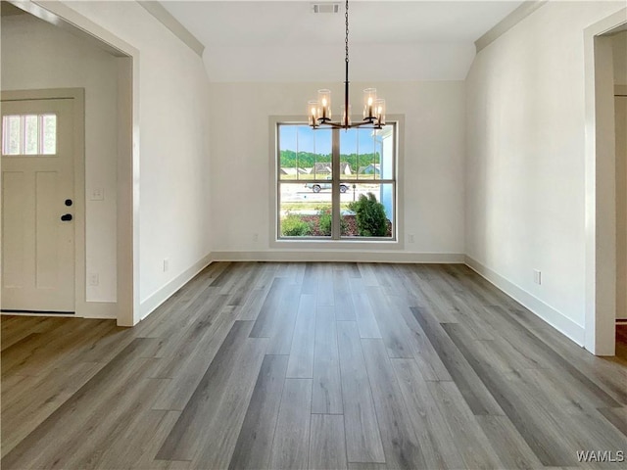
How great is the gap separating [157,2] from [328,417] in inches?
155

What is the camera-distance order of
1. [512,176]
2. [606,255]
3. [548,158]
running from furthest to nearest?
[512,176] → [548,158] → [606,255]

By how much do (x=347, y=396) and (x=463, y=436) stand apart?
629mm

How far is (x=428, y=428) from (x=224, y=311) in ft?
7.34

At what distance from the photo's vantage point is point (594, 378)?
2283 millimetres

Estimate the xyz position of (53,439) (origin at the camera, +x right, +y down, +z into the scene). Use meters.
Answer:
(-1.23, 0.97, 1.73)

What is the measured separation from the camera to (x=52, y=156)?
3367mm

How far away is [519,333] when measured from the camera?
2.99m

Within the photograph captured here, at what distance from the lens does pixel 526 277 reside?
3666 millimetres

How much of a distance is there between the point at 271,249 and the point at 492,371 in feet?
12.9

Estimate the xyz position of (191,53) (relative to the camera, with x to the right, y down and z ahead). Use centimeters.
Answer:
(-155, -231, 465)

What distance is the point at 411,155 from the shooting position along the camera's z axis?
558cm

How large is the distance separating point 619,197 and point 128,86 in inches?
170

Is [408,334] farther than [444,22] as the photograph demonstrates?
No

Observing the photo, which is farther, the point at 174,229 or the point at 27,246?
the point at 174,229

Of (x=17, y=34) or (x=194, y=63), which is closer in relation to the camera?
(x=17, y=34)

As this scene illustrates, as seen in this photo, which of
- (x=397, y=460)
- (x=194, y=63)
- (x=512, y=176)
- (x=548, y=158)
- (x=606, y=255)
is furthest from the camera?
(x=194, y=63)

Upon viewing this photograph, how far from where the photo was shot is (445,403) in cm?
201

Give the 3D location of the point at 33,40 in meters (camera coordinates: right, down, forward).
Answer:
(-2.51, -1.75, 3.29)

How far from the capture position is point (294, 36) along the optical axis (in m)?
4.63

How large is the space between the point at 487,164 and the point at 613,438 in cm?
356

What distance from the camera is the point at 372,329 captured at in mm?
3084

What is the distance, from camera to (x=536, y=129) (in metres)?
3.43
